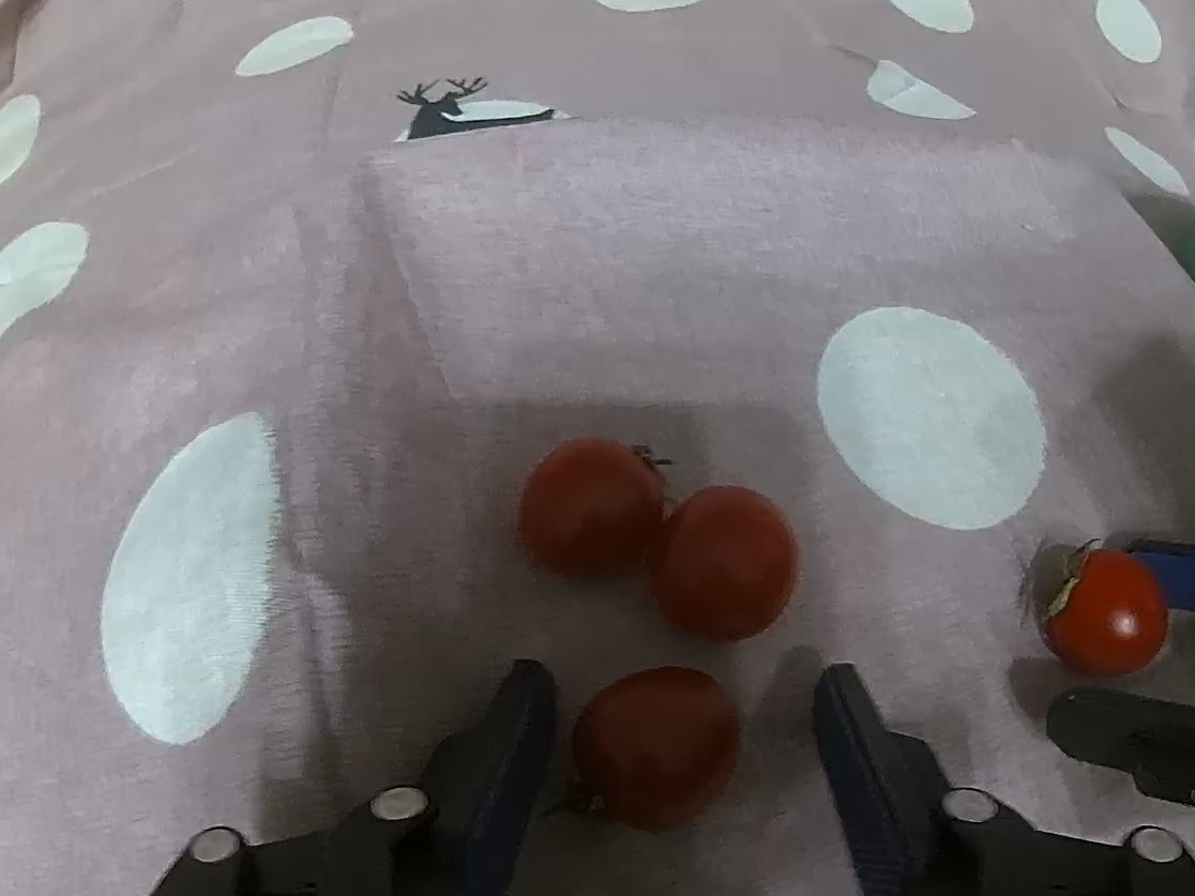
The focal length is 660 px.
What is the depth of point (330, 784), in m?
0.084
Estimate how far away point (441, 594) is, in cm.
11.6
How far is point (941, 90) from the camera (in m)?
0.279
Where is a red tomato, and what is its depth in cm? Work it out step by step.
Location: (725, 562)
Opposite edges: (702, 635), (750, 490)
Span in pixels = √((750 - 702)² + (635 - 490)²) = 153 px
Physical span ≈ 2.9 cm
Distance = focal length · physical span / span in pixels = 660 · 2.9 / 153 = 12.5 cm
